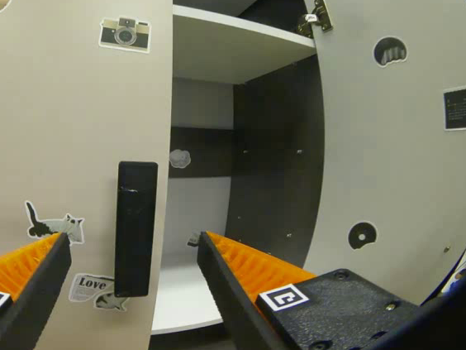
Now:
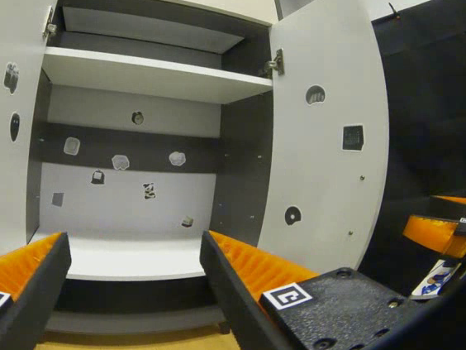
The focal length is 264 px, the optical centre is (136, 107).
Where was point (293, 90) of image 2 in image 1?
[351, 49]
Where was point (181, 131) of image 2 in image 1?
[182, 121]
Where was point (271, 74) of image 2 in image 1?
[311, 32]
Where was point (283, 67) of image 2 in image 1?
[329, 20]
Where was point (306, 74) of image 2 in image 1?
[367, 25]
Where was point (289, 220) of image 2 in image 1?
[356, 242]
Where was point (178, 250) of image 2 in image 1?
[186, 281]
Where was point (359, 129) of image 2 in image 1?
out of view
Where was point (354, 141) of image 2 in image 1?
[462, 113]
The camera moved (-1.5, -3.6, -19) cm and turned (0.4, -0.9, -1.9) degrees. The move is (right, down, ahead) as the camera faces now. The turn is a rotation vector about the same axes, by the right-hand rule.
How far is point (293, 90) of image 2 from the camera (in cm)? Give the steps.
Match in image 1: (351, 49)
Lens distortion: too large to triangulate
Estimated depth ~ 43.3 cm
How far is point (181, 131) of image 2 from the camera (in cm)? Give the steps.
Match in image 1: (182, 121)
Lens distortion: small
Corrected for the turn = (182, 121) rotated by (-0.4, 0.9, 1.9) degrees = (186, 124)
Parallax in y = 124 - 131 = -7 px, too small to triangulate
Estimated depth ~ 75.7 cm
